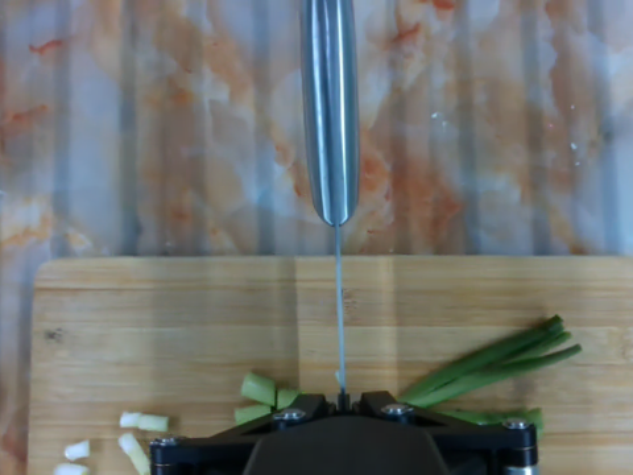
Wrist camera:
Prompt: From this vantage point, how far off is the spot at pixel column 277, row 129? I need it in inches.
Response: 14.2in

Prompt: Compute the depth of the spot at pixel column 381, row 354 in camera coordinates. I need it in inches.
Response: 12.8in

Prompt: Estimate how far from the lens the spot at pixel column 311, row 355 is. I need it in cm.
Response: 32.8cm

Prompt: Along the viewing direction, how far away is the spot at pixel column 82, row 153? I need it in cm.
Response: 36.8cm

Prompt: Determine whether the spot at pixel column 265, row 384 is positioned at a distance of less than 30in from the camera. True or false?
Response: True

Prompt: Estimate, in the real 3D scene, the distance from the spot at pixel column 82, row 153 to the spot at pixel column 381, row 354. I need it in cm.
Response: 21.4cm

